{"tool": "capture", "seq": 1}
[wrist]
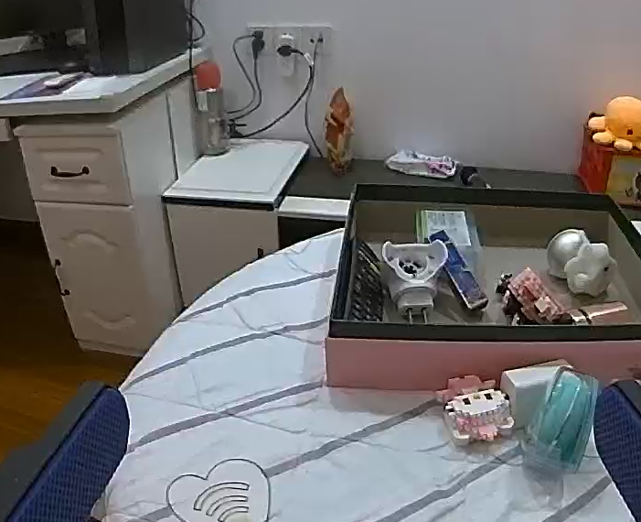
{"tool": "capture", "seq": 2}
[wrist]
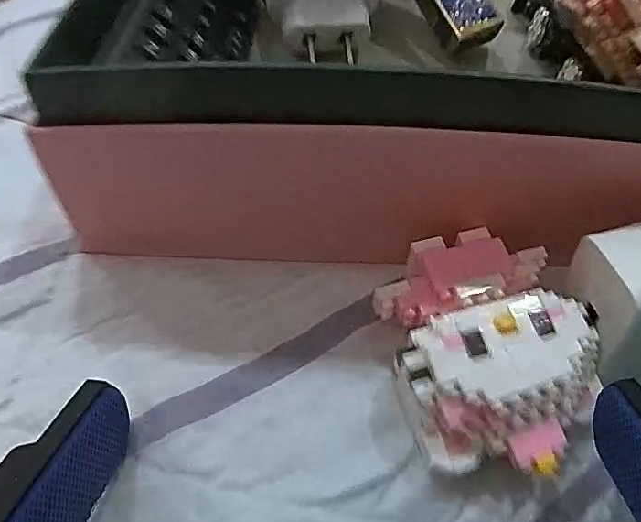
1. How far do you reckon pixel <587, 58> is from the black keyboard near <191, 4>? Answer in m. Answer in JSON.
{"estimate_m": 0.13}
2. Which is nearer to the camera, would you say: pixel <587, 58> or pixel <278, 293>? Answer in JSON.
{"estimate": "pixel <278, 293>"}
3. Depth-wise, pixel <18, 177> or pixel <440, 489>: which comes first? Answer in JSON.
{"estimate": "pixel <440, 489>"}
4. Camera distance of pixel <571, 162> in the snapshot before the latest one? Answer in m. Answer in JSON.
{"estimate_m": 1.52}
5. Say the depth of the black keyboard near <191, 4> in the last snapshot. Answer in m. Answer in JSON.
{"estimate_m": 0.16}
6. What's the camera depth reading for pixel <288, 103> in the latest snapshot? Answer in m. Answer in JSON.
{"estimate_m": 0.11}
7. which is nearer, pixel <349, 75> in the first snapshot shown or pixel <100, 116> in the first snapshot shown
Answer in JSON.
{"estimate": "pixel <100, 116> in the first snapshot shown"}
